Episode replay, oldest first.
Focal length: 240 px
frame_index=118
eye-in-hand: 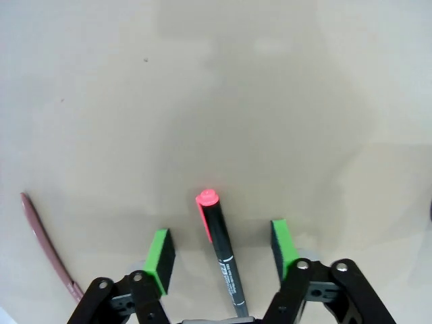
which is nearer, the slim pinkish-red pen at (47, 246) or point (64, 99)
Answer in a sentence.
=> Of the slim pinkish-red pen at (47, 246) and point (64, 99), the lower depth value goes to point (64, 99).
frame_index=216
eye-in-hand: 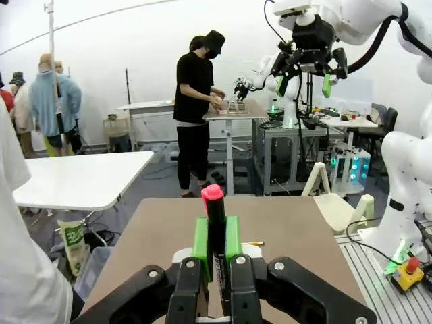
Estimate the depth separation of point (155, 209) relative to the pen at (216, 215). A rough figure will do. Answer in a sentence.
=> From the camera, point (155, 209) is more distant than the pen at (216, 215) by 644 mm.
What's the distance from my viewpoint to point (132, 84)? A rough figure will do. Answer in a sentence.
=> From the lens, point (132, 84) is about 3982 mm away.
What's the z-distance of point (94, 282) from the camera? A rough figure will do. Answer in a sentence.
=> Point (94, 282) is at a depth of 1475 mm.
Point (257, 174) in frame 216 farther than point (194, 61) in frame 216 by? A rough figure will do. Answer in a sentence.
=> Relative to the camera, point (257, 174) in frame 216 is deeper than point (194, 61) in frame 216 by 560 mm.
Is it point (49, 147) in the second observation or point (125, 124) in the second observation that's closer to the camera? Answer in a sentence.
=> For point (49, 147) in the second observation versus point (125, 124) in the second observation, closer to the camera is point (49, 147) in the second observation.
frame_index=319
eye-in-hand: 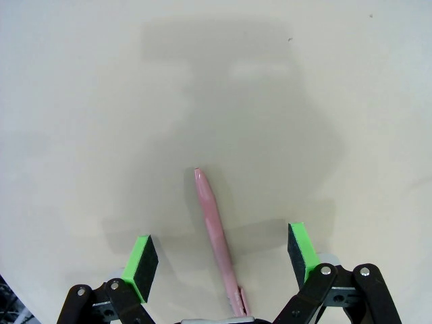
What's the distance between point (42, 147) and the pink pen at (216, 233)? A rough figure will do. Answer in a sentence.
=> The straight-line distance between point (42, 147) and the pink pen at (216, 233) is 133 mm.
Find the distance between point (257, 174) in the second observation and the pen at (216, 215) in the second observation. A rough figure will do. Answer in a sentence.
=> The estimated distance from the pen at (216, 215) in the second observation to point (257, 174) in the second observation is 2528 mm.
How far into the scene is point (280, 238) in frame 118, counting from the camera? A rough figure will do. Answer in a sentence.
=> Along the camera's viewing axis, point (280, 238) in frame 118 is 124 mm out.
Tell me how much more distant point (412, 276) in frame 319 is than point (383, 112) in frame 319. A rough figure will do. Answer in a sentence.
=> With point (383, 112) in frame 319 set to zero depth, point (412, 276) in frame 319 sits at 46 mm.
